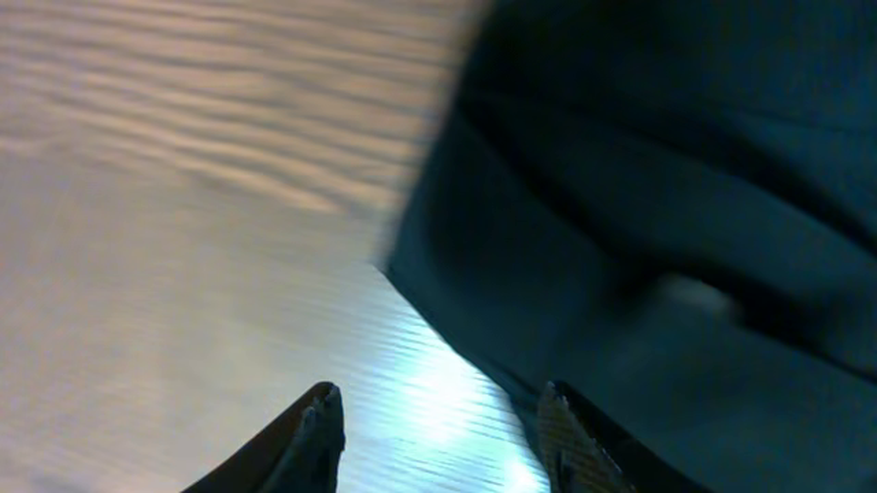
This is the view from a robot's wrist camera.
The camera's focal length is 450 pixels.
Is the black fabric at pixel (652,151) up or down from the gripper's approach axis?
up
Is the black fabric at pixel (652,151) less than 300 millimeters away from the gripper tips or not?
yes
